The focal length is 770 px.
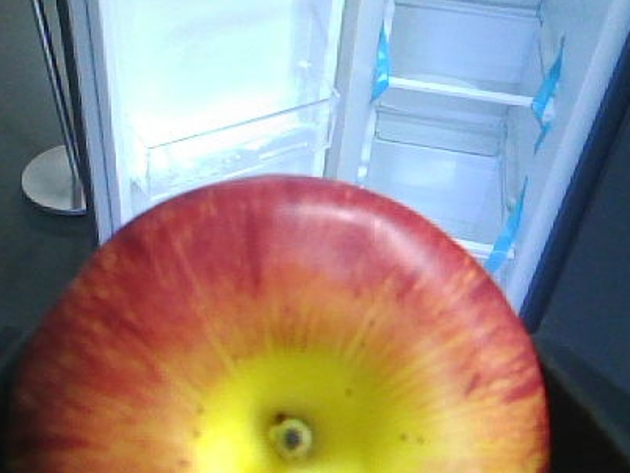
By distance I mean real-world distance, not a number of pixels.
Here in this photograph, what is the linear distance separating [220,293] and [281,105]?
976 millimetres

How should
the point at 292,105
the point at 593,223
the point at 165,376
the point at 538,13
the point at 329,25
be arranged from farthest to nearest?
1. the point at 538,13
2. the point at 593,223
3. the point at 292,105
4. the point at 329,25
5. the point at 165,376

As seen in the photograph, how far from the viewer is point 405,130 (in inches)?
67.06

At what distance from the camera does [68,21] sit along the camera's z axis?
0.820 meters

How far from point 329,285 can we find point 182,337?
0.062 feet

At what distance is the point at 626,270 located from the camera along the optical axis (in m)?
1.223

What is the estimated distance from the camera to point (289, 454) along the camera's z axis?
9.5 cm

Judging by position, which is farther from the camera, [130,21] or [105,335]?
[130,21]

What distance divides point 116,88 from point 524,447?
0.833 m

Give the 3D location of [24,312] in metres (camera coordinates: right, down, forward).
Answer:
(-0.632, 0.165, 1.671)

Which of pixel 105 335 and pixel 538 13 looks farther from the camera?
pixel 538 13

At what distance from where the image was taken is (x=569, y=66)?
3.999 ft

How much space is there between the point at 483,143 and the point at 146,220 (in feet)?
5.360

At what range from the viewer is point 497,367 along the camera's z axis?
9.8 cm

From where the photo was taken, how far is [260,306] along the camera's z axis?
94 millimetres

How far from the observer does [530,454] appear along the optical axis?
97mm

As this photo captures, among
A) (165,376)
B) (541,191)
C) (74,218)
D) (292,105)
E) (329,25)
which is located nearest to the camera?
(165,376)

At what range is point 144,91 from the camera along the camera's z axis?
35.97 inches

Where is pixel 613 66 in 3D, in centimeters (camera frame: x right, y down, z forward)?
(41.1, -23.6, 108.3)

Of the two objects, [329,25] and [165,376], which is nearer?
[165,376]

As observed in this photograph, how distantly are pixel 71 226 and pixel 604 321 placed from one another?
1227mm

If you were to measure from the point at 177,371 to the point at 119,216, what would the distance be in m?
0.922

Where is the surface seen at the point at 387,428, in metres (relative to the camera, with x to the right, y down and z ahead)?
(0.009, 0.023, 0.095)
